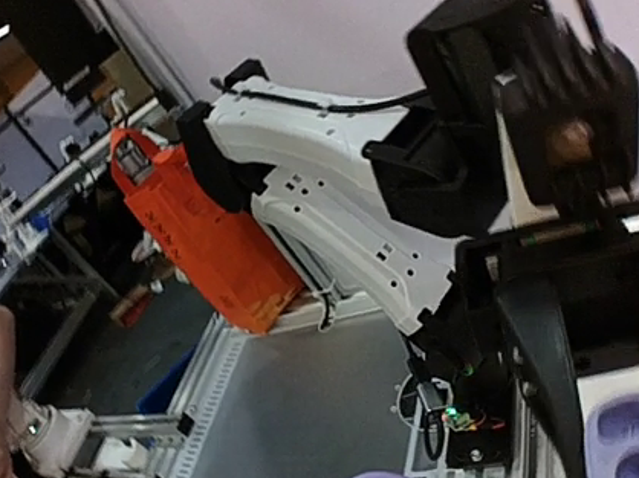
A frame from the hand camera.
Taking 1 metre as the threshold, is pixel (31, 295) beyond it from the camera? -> Yep.
